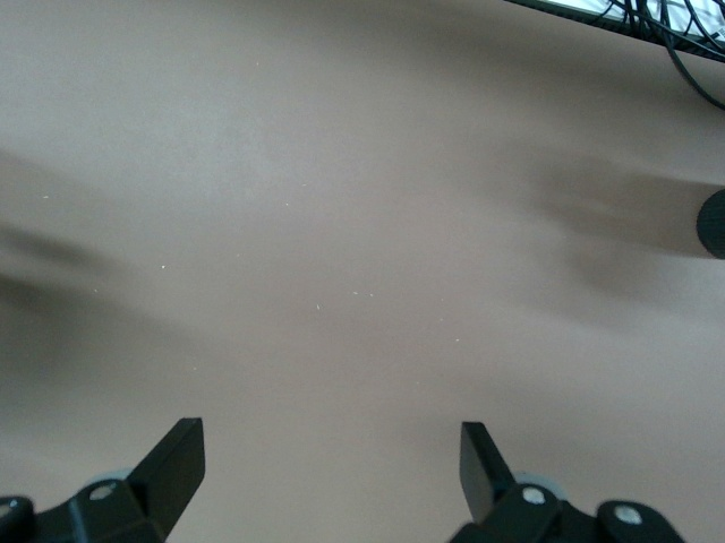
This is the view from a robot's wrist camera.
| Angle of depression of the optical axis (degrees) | 85 |
